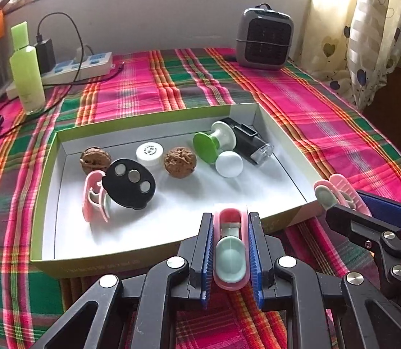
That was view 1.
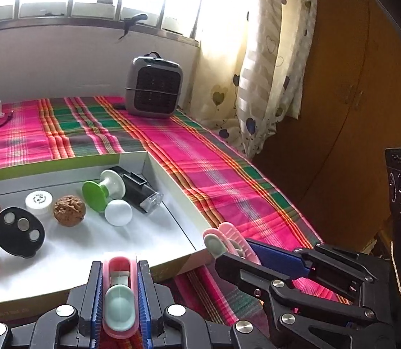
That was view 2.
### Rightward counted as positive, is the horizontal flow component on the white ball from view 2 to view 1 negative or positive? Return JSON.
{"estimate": "positive"}

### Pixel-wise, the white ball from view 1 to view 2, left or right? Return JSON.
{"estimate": "left"}

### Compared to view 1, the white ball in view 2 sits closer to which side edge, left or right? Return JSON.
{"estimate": "left"}

